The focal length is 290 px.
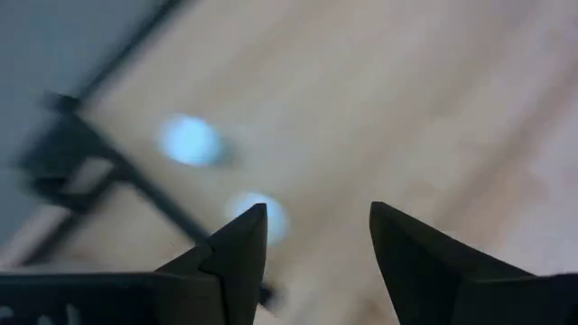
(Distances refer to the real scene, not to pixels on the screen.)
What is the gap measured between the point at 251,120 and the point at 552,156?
39.5 cm

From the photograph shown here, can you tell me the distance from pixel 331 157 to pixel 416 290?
0.300 metres

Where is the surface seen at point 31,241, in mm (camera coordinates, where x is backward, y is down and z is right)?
(-364, 96, -328)

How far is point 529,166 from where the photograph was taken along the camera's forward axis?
14.63 inches

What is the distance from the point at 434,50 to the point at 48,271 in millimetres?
566

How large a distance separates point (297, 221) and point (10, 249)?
0.362 m

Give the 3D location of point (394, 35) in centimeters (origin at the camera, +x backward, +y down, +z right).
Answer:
(-37.9, -16.9, 13.3)

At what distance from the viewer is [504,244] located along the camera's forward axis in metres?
0.367

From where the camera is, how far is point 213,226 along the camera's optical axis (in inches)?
8.68

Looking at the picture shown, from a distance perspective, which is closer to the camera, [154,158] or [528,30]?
[154,158]

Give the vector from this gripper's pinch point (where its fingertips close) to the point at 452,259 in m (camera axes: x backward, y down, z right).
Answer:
(0.046, 0.002, 0.025)

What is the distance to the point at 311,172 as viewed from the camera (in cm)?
36.8

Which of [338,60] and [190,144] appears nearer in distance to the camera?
[190,144]

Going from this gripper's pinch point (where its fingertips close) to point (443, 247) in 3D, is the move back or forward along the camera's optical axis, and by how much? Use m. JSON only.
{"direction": "back", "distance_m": 0.040}

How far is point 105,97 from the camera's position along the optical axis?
8.77 inches

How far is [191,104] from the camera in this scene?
0.224m

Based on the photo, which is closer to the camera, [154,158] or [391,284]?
[391,284]

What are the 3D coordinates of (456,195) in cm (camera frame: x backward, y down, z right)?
(-36.9, 3.8, 20.9)

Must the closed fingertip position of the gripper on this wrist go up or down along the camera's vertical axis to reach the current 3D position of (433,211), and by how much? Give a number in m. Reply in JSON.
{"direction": "down", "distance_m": 0.039}

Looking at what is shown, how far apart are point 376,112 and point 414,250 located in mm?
322

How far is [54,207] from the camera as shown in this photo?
368mm

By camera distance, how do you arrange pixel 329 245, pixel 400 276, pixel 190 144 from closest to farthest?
pixel 400 276, pixel 190 144, pixel 329 245

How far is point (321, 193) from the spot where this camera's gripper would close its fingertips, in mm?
260

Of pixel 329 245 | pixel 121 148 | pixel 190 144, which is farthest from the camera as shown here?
pixel 329 245

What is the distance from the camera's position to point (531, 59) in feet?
1.240

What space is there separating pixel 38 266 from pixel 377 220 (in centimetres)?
44.7

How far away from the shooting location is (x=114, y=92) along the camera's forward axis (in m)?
0.223
